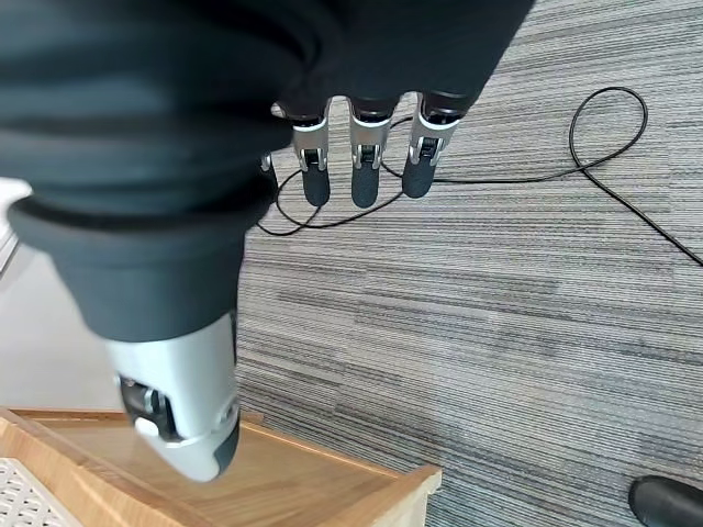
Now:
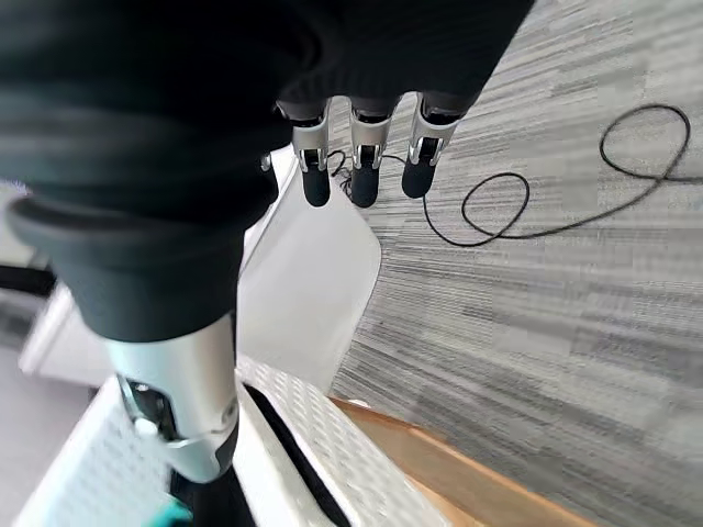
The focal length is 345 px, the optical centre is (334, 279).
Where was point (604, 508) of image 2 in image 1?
[377, 444]
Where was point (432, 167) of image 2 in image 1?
on the gripper
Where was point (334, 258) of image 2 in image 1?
hidden
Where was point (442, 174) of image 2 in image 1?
hidden
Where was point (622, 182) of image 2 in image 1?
[389, 178]
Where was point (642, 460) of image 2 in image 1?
[399, 401]
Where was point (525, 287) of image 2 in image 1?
[324, 270]
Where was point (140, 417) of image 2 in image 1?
on the gripper
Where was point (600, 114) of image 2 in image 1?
hidden
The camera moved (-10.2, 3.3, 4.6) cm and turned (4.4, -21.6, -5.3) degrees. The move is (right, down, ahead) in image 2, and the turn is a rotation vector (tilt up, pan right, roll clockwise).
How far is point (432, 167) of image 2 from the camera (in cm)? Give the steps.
In image 1: it moves with the camera, so can't triangulate
Estimated depth ≈ 16.5 cm
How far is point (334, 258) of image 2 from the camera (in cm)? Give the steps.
In image 1: hidden, so can't triangulate
Estimated depth ≈ 78.8 cm
